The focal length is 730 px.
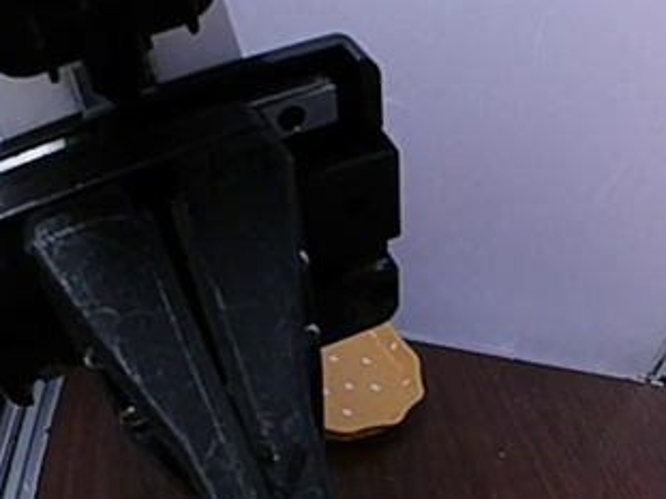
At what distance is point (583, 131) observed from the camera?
0.705m

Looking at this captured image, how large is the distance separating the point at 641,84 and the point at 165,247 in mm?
684

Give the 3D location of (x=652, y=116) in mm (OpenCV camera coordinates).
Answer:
(331, -144, 704)

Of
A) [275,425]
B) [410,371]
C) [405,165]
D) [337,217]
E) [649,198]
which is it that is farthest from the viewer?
[649,198]

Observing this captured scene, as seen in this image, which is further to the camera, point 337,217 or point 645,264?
point 645,264

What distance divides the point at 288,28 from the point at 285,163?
0.536 m

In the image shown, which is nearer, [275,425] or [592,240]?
[275,425]

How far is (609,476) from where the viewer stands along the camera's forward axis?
2.016ft

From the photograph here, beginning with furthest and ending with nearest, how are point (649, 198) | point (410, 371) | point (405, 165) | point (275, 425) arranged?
point (649, 198) > point (405, 165) > point (410, 371) > point (275, 425)

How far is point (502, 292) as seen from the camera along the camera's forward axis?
792mm

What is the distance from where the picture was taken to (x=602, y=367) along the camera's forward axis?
2.861 ft

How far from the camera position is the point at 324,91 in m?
0.144

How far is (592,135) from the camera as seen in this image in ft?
2.329

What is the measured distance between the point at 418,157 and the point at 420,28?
0.128 meters

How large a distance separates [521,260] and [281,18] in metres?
0.365

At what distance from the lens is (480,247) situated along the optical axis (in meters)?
0.761

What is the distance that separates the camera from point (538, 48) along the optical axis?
25.89 inches

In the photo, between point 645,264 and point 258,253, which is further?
point 645,264

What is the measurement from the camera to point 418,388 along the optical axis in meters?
0.605

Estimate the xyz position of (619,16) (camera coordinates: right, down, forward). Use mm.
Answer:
(275, -232, 647)

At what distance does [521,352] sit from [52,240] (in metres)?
0.787

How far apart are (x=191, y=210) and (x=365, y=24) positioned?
0.552 meters

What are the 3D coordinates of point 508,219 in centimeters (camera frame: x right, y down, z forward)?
(18.3, -3.3, 74.7)
